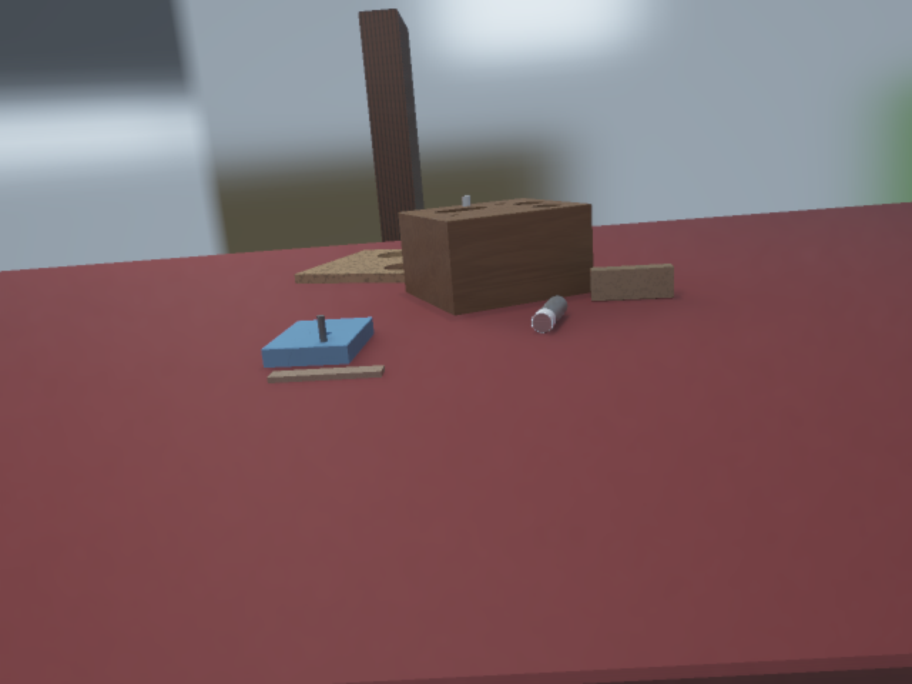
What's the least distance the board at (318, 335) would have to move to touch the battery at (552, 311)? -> 11.0 centimetres
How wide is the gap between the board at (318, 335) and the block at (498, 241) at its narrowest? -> 6.7 centimetres
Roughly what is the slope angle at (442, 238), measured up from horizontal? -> 90 degrees
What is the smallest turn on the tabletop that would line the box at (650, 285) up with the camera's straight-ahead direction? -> 80 degrees
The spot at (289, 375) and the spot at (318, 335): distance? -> 5.7 centimetres
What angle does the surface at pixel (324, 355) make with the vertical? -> 0 degrees
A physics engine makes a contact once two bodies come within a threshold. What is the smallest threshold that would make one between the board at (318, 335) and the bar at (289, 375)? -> 1.8 centimetres
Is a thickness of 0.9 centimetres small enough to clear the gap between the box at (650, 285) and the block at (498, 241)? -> yes
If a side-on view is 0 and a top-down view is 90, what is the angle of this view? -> 15 degrees
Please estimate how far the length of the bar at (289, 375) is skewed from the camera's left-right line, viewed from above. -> 4 degrees
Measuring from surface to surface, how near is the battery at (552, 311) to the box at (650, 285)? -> 4.4 centimetres
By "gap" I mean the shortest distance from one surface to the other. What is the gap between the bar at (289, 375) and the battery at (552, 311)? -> 10.9 centimetres
